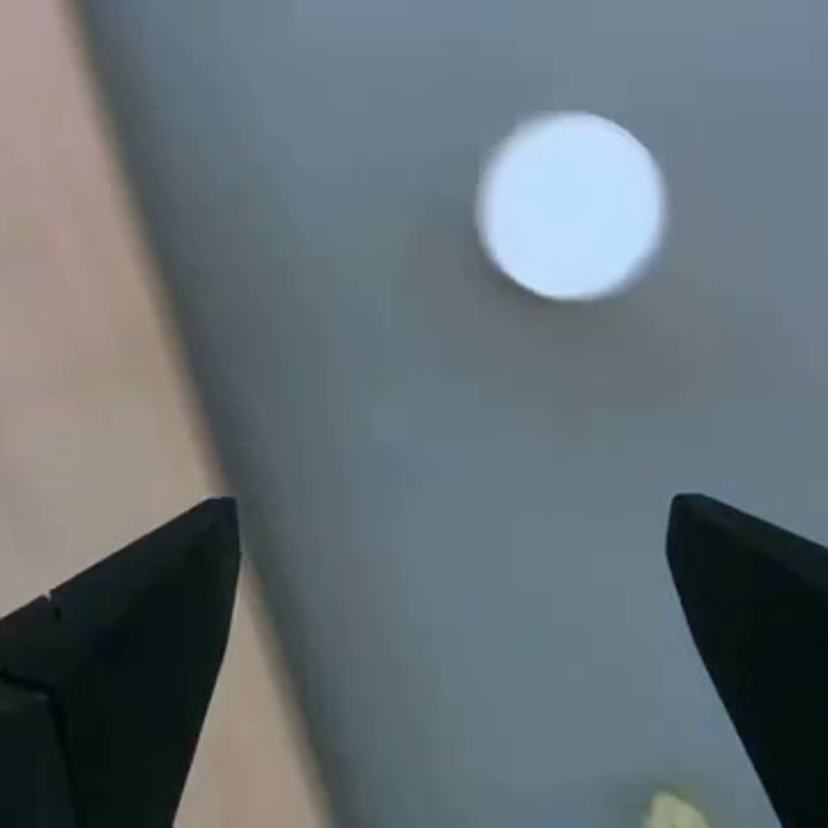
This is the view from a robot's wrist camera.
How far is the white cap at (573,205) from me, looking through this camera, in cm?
roughly 18.4 cm

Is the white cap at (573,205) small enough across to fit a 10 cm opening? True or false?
true

